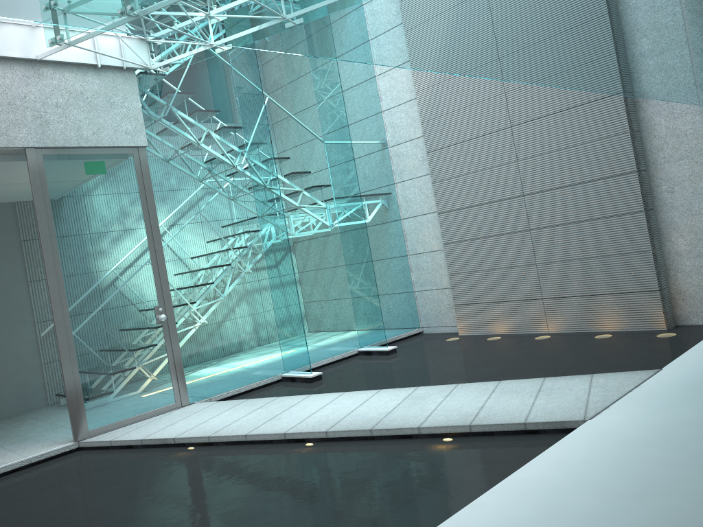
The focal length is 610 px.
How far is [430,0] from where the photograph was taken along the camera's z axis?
2.37 m

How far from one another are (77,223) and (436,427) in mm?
2909

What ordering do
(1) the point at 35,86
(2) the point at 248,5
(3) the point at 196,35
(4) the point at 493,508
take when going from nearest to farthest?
(3) the point at 196,35 → (2) the point at 248,5 → (4) the point at 493,508 → (1) the point at 35,86

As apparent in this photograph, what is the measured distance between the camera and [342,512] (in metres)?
2.40

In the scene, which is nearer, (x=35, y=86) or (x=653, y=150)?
(x=35, y=86)

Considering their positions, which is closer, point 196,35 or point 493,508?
point 196,35

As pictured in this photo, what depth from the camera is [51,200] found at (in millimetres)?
4251

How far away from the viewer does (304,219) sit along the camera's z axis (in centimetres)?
577

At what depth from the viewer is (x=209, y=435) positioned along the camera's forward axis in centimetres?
370

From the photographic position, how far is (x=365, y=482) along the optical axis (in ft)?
8.79

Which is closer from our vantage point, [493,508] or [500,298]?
[493,508]

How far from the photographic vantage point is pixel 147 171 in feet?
15.6

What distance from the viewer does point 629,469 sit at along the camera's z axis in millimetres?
2202

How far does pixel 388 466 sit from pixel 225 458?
3.48 feet

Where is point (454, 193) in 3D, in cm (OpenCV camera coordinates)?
(100, -48, 595)

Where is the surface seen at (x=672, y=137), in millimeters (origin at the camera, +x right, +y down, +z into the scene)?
(2452, -801, 4648)

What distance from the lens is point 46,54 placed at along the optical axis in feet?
13.9

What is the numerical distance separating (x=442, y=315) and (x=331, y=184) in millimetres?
1826

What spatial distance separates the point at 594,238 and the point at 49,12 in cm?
452

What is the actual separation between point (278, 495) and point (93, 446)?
6.55ft

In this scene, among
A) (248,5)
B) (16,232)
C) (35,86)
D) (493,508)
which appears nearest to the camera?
(248,5)

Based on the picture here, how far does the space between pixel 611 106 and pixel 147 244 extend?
376cm

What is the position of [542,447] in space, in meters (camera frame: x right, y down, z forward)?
(0.86, 0.92, 2.72)
